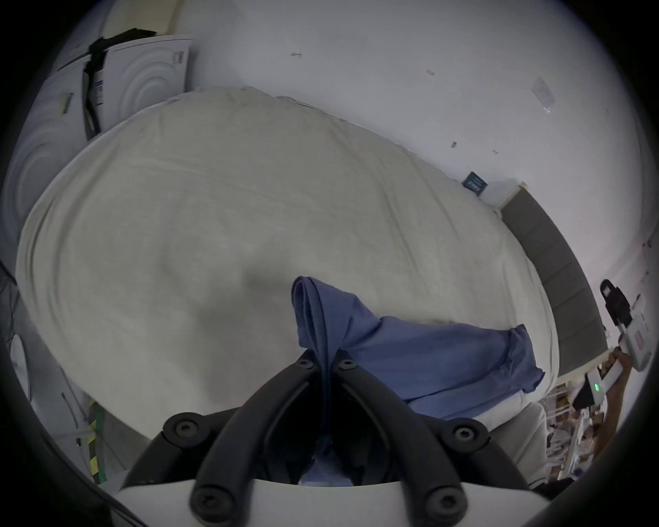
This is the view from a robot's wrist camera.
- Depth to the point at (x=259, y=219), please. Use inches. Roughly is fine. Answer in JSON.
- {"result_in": 10}
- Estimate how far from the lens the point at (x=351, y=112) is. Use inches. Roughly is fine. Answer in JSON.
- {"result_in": 33}
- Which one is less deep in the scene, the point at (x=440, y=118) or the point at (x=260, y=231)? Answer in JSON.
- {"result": "point at (x=260, y=231)"}
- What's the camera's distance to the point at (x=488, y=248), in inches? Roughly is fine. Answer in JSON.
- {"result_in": 21}
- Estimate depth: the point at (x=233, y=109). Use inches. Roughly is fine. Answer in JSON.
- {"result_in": 18}
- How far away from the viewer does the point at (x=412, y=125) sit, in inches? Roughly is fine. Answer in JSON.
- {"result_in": 33}
